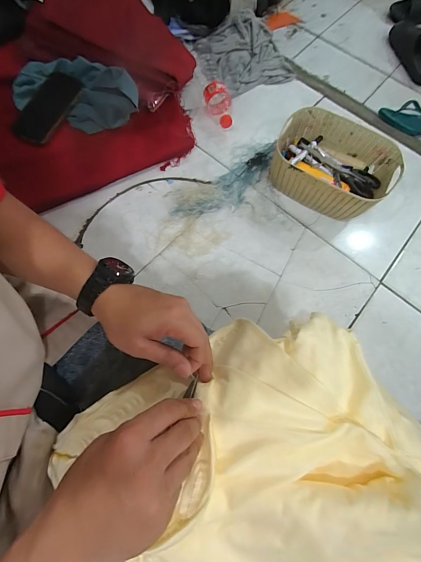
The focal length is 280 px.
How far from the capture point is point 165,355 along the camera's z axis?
28.6cm

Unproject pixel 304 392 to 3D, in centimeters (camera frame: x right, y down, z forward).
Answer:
(9.5, 11.1, 29.5)

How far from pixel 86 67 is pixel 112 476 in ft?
2.323

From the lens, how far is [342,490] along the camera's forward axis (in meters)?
0.285

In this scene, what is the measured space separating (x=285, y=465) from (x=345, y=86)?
1141mm

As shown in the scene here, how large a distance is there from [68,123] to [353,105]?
0.812 meters

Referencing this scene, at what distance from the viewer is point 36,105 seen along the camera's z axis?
56.5 centimetres

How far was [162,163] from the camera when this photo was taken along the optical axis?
668 mm

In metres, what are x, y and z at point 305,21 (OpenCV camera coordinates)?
(0.355, -0.980, 1.010)

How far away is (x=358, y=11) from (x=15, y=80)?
124.5 cm

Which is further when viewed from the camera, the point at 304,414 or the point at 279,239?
the point at 279,239

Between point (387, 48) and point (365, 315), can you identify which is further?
point (387, 48)

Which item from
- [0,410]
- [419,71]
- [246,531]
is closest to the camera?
[0,410]

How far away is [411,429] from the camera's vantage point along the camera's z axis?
0.368m

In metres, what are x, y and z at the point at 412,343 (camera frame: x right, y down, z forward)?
(0.405, 0.121, 0.584)

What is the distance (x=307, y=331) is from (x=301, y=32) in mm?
1206

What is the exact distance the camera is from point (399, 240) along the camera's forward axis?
0.657 meters

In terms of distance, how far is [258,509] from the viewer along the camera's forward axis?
0.902 ft

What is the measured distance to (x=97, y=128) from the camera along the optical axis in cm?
56.1

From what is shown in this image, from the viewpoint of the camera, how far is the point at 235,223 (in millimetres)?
640

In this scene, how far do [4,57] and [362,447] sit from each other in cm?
96.3

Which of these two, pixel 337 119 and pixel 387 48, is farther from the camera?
pixel 387 48

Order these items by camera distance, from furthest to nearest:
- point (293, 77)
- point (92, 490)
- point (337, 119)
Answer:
point (293, 77) → point (337, 119) → point (92, 490)
